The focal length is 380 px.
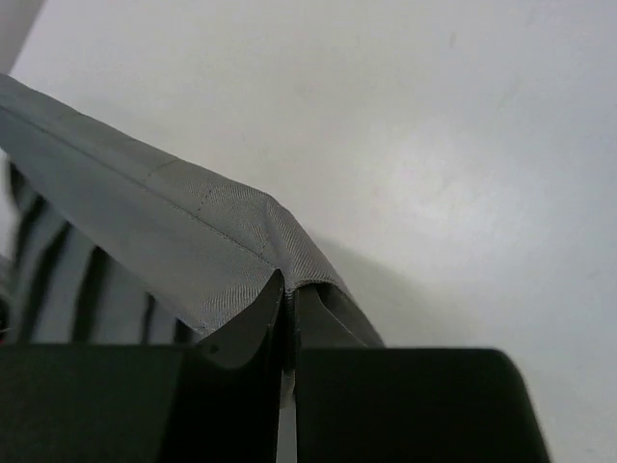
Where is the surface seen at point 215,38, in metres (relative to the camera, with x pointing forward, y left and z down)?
(0.526, 0.131, -0.280)

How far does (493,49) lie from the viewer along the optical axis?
0.393m

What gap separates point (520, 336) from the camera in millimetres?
334

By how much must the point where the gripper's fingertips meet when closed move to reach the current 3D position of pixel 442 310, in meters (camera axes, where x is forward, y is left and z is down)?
(0.210, -0.134, 0.053)

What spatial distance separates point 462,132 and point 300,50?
229mm

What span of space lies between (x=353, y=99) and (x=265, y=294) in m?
0.370

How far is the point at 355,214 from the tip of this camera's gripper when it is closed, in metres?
0.267

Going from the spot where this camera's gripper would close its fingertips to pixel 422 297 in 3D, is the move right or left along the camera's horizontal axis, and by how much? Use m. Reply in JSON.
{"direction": "right", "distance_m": 0.117}

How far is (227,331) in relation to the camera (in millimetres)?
87

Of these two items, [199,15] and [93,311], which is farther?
[199,15]

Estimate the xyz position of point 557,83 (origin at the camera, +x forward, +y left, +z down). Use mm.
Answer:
(366, -244, -151)

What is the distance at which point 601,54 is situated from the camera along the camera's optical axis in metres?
0.358

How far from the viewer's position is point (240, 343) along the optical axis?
0.079 meters

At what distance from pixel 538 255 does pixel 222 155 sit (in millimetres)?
369

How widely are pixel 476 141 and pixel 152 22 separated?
1.676ft

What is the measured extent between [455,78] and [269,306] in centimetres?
38.9

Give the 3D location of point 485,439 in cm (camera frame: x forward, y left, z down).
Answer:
(2.9, -1.4, 1.5)

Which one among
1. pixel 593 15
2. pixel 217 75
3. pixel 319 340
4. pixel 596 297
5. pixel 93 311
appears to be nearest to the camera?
pixel 319 340

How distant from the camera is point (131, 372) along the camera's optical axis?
0.032 meters

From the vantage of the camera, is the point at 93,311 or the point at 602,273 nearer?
the point at 602,273

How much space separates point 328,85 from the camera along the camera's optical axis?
45.0 centimetres

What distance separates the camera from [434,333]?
35.8cm

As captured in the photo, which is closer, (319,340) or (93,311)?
(319,340)

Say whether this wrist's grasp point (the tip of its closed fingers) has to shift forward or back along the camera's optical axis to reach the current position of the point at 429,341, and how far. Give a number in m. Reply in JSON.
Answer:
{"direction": "forward", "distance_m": 0.208}

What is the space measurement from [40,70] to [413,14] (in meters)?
0.624

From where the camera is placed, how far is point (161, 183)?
202 mm

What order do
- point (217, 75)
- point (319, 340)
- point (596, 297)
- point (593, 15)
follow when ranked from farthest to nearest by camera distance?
1. point (217, 75)
2. point (593, 15)
3. point (596, 297)
4. point (319, 340)
